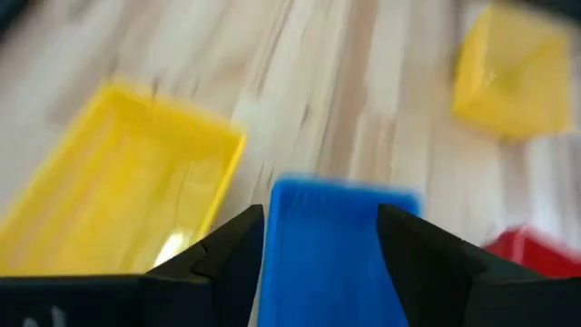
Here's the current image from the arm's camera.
In the picture, would the yellow basket at (120, 203) be moved right or left to get to the blue basket at (328, 287)?
=> right
can you tell me if the yellow basket at (120, 203) is down or up from the blue basket at (328, 287) in the picture?
=> up
